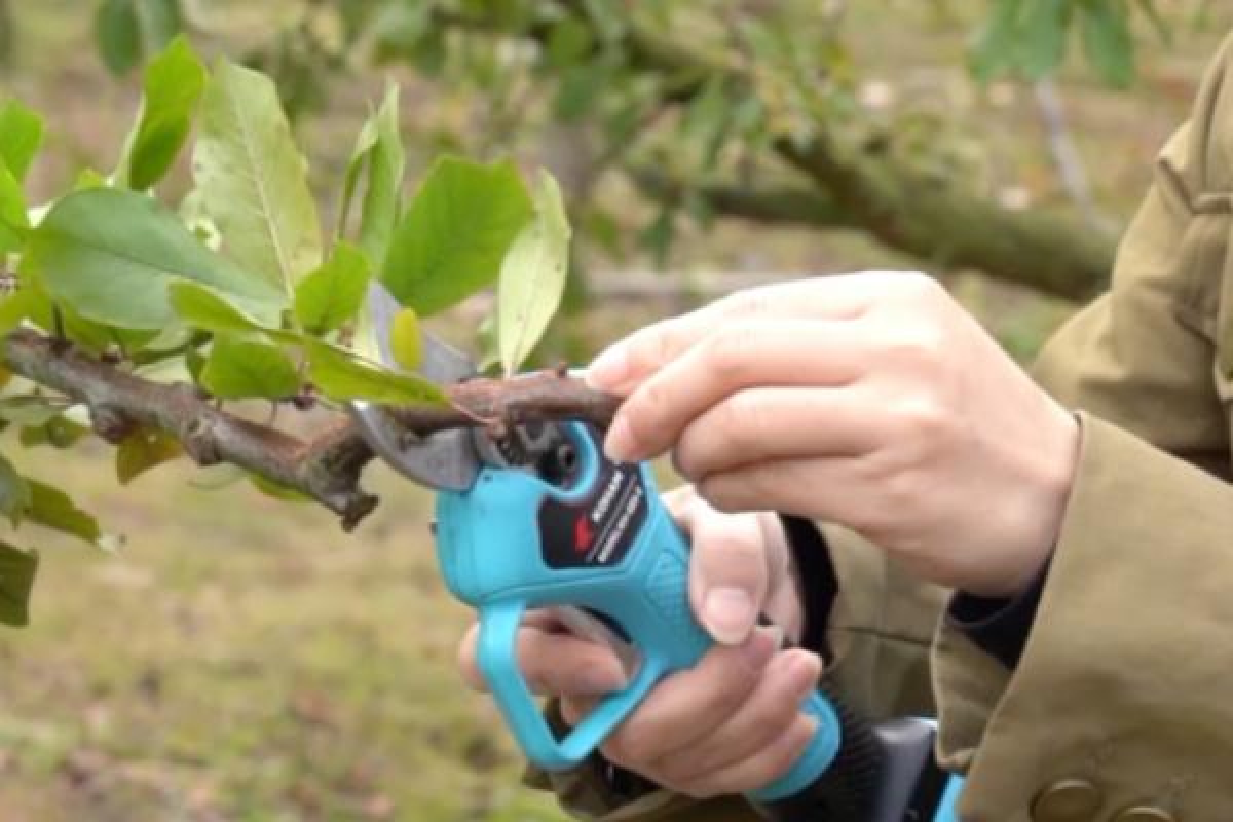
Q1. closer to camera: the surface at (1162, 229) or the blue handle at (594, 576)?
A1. The blue handle at (594, 576).

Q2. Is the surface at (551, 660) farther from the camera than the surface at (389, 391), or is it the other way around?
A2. The surface at (551, 660).

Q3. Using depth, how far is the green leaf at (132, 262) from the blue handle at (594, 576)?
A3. 22 cm.

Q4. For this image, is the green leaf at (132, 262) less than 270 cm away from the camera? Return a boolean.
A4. True

